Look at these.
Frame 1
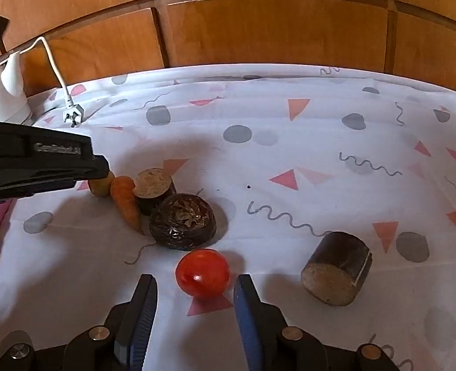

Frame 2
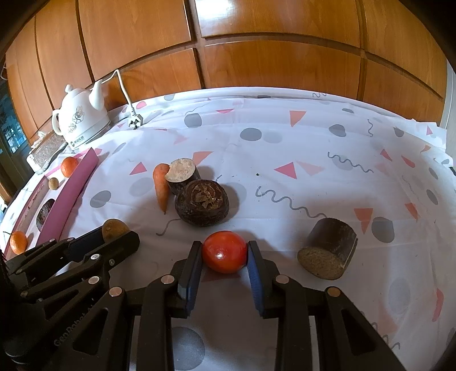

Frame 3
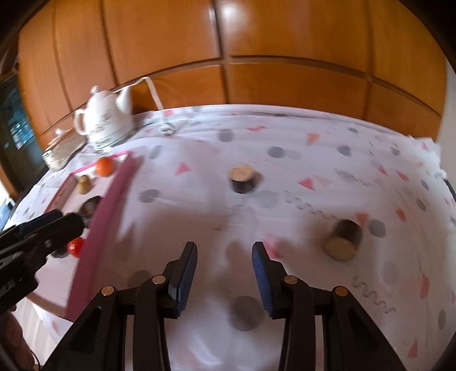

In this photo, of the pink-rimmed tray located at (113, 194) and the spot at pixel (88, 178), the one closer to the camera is the pink-rimmed tray located at (113, 194).
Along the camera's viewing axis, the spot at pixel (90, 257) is 14.8cm out.
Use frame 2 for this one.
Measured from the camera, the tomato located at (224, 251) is 10.5cm away.
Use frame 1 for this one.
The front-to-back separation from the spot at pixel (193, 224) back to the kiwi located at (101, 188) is 4.2cm.
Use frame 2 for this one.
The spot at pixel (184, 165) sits 16.5cm from the camera.
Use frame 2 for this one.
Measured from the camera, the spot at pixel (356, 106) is 27.2cm away.
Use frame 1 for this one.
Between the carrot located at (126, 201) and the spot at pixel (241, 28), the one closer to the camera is the carrot located at (126, 201).
